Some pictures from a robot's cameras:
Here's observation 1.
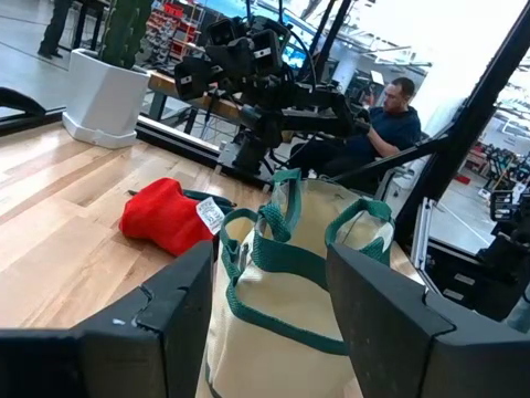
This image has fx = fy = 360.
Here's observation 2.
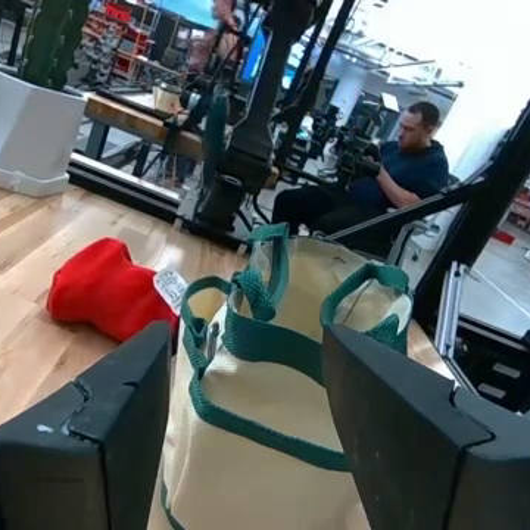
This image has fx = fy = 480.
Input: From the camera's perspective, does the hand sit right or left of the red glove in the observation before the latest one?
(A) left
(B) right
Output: (B)
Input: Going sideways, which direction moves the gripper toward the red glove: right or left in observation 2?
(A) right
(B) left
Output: (B)
